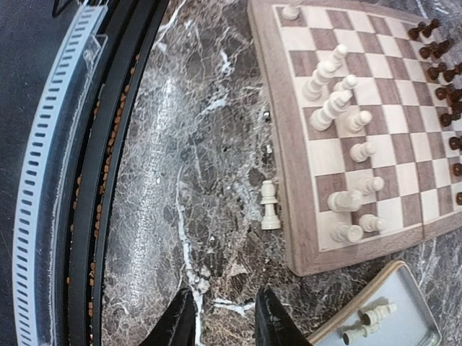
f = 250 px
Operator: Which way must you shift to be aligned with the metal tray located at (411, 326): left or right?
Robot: right
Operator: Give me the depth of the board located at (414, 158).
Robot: 199 mm
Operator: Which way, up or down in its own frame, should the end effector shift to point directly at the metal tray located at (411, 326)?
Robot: down
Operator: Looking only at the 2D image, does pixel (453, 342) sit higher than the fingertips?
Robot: no
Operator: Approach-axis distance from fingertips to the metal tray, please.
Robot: 39 mm
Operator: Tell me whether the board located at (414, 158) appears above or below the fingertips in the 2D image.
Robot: above
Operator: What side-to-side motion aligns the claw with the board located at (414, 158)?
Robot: right 192 mm
